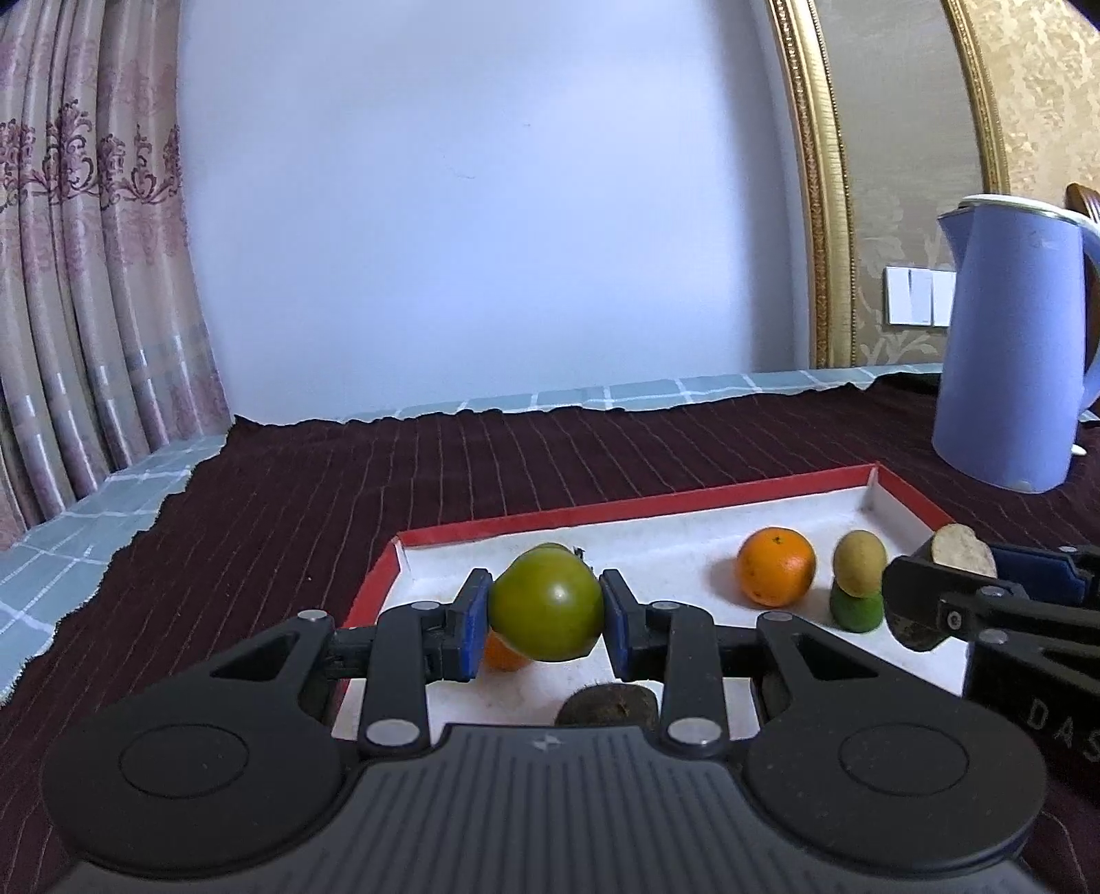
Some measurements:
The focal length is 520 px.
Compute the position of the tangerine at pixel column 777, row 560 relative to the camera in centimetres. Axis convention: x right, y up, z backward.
(11.2, -5.0, -22.9)
